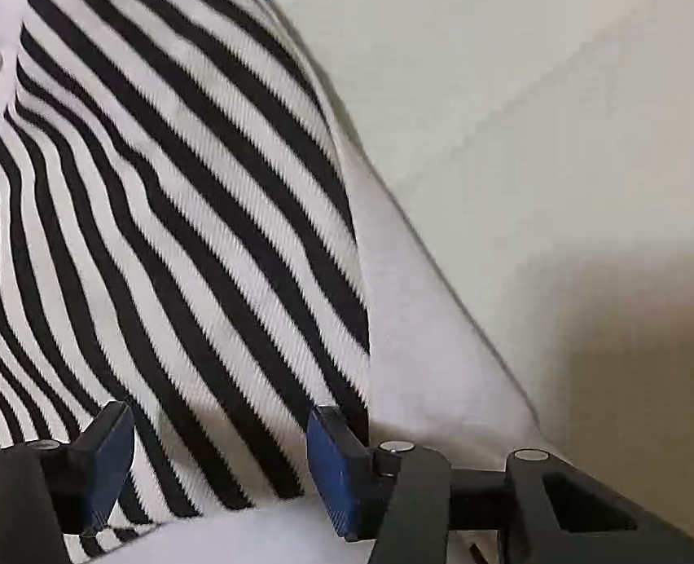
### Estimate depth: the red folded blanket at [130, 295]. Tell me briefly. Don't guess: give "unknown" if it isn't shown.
unknown

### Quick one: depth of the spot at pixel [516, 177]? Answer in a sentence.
The range from the camera to the spot at pixel [516, 177] is 0.177m.

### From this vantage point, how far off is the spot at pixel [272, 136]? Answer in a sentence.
Judging by eye, the spot at pixel [272, 136] is 0.188m from the camera.

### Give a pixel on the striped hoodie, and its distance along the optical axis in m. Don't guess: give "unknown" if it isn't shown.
[147, 186], 0.198m

